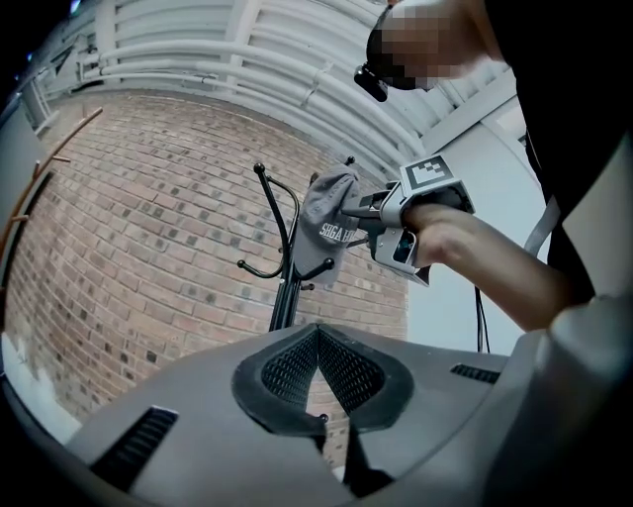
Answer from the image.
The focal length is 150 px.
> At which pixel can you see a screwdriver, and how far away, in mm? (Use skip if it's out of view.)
skip
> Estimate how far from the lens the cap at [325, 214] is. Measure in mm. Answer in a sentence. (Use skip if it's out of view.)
The cap at [325, 214] sits 275 millimeters from the camera.
